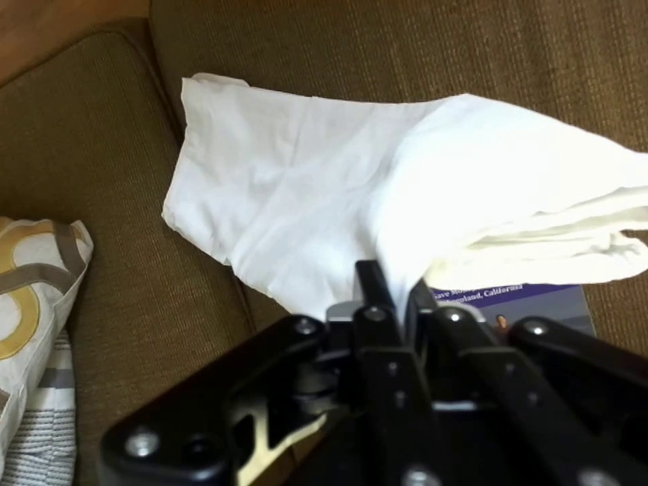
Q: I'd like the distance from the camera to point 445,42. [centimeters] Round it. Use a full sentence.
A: The distance between the lens and point 445,42 is 43 centimeters.
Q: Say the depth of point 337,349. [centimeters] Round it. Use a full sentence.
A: From the viewpoint of this photo, point 337,349 is 12 centimeters away.
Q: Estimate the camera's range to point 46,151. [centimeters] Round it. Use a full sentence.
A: Point 46,151 appears at a camera distance of 59 centimeters.
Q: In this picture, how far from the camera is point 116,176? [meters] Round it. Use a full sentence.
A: Seen from the camera, point 116,176 lies at a depth of 0.57 meters.
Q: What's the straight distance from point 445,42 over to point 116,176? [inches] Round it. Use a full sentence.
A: The Euclidean distance from point 445,42 to point 116,176 measures 15 inches.
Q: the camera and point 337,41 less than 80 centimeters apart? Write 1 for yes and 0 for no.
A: 1
